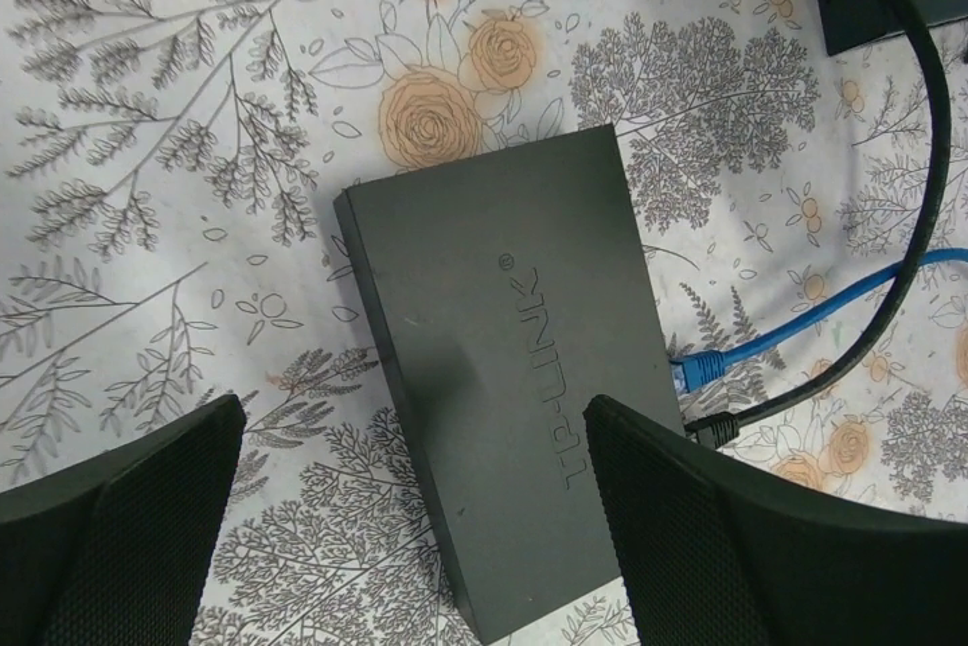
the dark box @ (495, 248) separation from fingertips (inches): 2.6
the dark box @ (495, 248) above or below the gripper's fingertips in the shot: above
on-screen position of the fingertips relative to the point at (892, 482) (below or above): above
